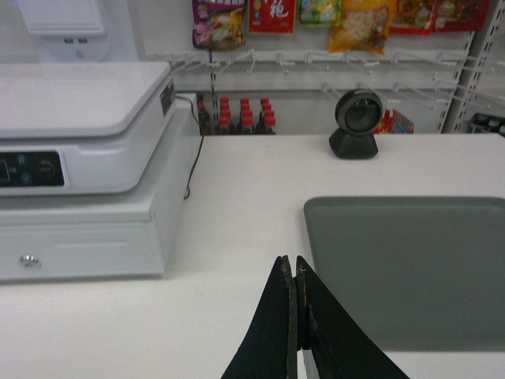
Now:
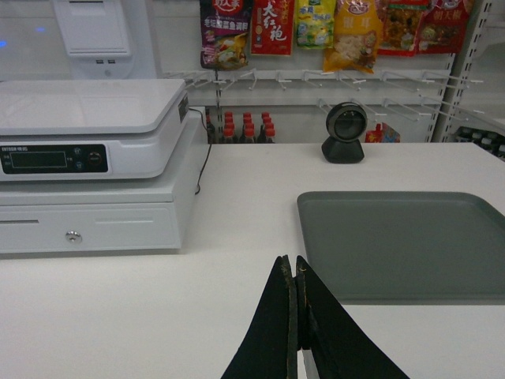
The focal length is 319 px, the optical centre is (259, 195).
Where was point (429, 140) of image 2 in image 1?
[441, 128]
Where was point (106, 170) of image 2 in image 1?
[62, 183]
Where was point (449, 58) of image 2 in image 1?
[467, 36]
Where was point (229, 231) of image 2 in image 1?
[223, 248]
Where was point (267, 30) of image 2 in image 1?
[267, 5]
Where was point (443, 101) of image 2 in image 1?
[459, 85]
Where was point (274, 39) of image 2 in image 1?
[274, 15]
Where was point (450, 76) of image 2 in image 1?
[467, 57]
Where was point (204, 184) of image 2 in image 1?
[195, 186]
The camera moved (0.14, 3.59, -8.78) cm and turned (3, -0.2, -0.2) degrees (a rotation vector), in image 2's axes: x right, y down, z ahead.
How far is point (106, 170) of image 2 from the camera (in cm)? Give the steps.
Same point in image 1: (62, 183)
Lens distortion: small
Without the rotation = (62, 183) rotated by (-3, 0.2, 0.2) degrees = (64, 199)
Parallax in x = 64 - 106 = -42 px
Pixels from centre = 64 - 259 = -195 px
Depth = (focal length * move right - pixels from centre * move ahead) / parallax = (319 * 0.14 - (-195) * (-8.78)) / (-42) = (44.66 - 1712.1) / (-42) = -1667.44 / (-42) = 39.7 cm
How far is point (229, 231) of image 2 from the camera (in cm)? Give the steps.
Same point in image 1: (223, 248)
Lens distortion: small
Without the rotation = (223, 248) rotated by (-3, 0.2, 0.2) degrees = (224, 265)
Parallax in y = 265 - 231 = 34 px
Pixels from centre = 265 - 195 = 70 px
Depth = (focal length * move down - pixels from centre * move ahead) / parallax = (319 * 3.59 - 70 * (-8.78)) / 34 = (1145.21 - (-614.6)) / 34 = 1759.81 / 34 = 51.8 cm
